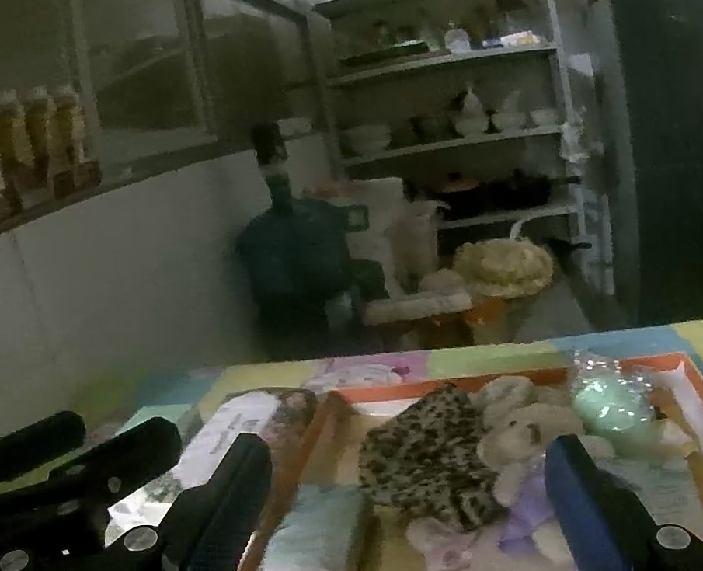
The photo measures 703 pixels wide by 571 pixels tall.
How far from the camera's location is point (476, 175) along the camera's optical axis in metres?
2.139

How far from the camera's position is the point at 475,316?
1035 mm

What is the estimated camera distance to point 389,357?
0.505 m

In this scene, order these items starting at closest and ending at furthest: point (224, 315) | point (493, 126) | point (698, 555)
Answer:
point (698, 555) < point (224, 315) < point (493, 126)

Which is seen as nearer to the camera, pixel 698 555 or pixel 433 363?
pixel 698 555

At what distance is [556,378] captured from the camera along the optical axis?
0.342 m

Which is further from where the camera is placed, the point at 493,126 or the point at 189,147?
the point at 493,126

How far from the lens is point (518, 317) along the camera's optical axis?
115.8 centimetres

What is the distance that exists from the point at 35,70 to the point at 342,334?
0.880 m

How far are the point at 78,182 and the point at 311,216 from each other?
547 mm

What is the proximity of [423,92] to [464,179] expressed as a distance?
0.457 m

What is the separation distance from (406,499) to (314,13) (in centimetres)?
215.5

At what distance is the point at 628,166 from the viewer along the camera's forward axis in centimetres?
161.8

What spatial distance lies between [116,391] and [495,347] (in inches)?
19.79

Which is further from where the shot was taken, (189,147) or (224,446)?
(189,147)

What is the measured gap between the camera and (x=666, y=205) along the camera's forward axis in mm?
1576

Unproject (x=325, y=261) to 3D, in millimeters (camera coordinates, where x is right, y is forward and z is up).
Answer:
(-61, 1104, 55)

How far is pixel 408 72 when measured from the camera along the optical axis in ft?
6.307

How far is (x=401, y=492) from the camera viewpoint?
0.253 m

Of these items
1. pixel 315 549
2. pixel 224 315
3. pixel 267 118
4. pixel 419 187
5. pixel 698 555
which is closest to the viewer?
pixel 698 555

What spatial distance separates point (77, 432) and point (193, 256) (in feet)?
2.677

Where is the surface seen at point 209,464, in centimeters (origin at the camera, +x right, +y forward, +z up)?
(-9.7, 29.2, -11.6)

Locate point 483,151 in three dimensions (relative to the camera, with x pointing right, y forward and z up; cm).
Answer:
(59.9, 210.1, 62.7)
